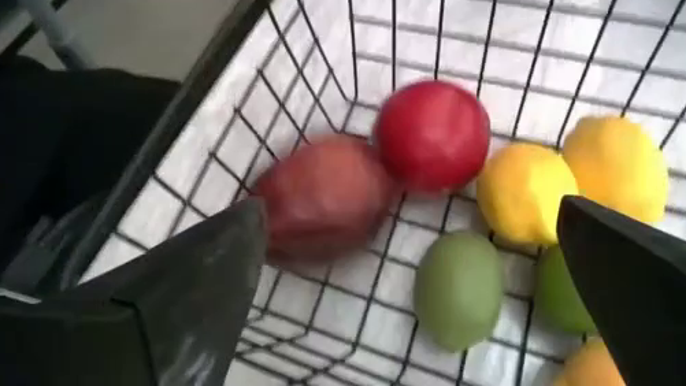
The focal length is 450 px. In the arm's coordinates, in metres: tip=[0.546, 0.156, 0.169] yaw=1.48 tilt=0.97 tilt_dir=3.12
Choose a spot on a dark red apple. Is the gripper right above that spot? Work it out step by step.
Dark red apple: pixel (432, 133)
Where the gripper would land: (423, 349)
Gap right in the image ≈ 0.011 m
Gap up in the image ≈ 0.090 m
Image right, in the arm's axes = (cos(yaw), sin(yaw)) = (cos(1.48), sin(1.48)) = (0.091, 0.996)
Image up, in the arm's axes = (-sin(yaw), cos(yaw)) = (-0.996, 0.091)
Move = gap right · image right + gap up · image up = 0.011 · (0.091, 0.996) + 0.090 · (-0.996, 0.091) = (-0.089, 0.019) m
Target = tip + move = (0.546, 0.156) + (-0.089, 0.019) = (0.457, 0.175) m
Length of the move = √((-0.089)² + 0.019²) = 0.091 m
Lined up (within 0.02 m)? 0.091 ≥ 0.02, so no
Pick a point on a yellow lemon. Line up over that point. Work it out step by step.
Yellow lemon: pixel (526, 178)
Where the gripper would land: (423, 349)
Gap right in the image ≈ 0.057 m
Gap up in the image ≈ 0.066 m
Image right, in the arm's axes = (cos(yaw), sin(yaw)) = (cos(1.48), sin(1.48)) = (0.091, 0.996)
Image up, in the arm's axes = (-sin(yaw), cos(yaw)) = (-0.996, 0.091)
Move = gap right · image right + gap up · image up = 0.057 · (0.091, 0.996) + 0.066 · (-0.996, 0.091) = (-0.061, 0.063) m
Target = tip + move = (0.546, 0.156) + (-0.061, 0.063) = (0.485, 0.219) m
Length of the move = √((-0.061)² + 0.063²) = 0.088 m
Lined up already (within 0.02 m)? 0.088 ≥ 0.02, so no
